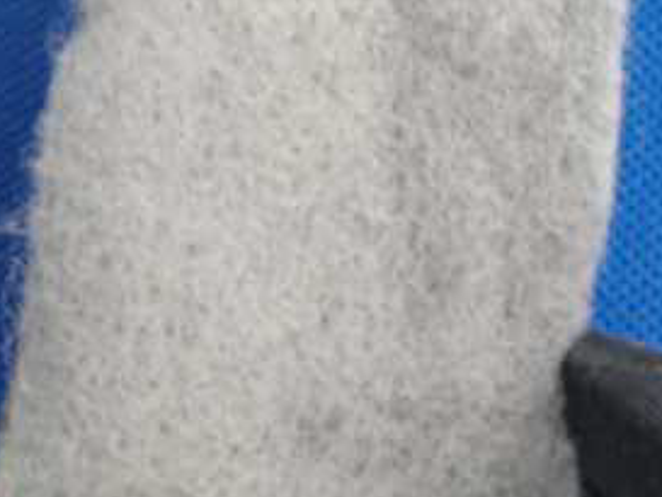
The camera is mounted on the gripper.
**Question:** Estimate, in the real 3D scene, the distance from the point seen at (331, 183) to the point at (532, 381). In m, please. Answer in JSON.
**Answer:** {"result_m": 0.023}

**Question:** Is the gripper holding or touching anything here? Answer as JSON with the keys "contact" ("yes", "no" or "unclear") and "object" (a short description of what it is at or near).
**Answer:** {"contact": "yes", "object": "light grey fuzzy material"}

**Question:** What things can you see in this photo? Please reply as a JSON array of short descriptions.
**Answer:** ["light grey fuzzy piece of material", "blue textured surface", "black gripper finger"]

**Question:** does the point at (634, 98) sit closer to the lens than the point seen at (331, 183) does
Answer in JSON.
**Answer:** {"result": false}

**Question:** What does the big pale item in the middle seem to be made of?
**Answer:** Fuzzy, felt-like fabric

